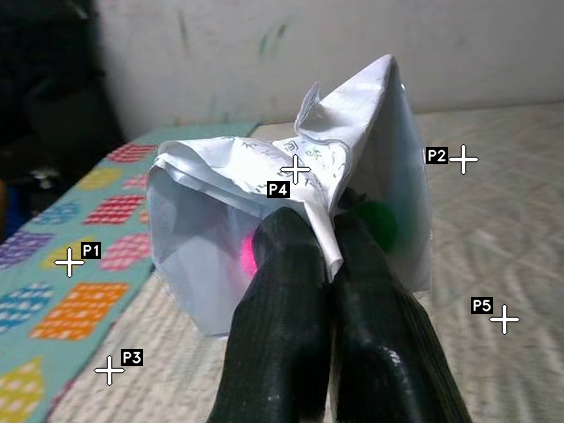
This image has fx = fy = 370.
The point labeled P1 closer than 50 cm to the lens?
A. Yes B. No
B.
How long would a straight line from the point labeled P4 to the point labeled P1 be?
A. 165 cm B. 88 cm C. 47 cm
B.
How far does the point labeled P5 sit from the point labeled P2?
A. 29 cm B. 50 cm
B.
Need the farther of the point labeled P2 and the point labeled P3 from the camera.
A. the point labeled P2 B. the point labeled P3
A.
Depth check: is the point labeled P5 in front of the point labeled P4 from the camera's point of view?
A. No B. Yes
A.
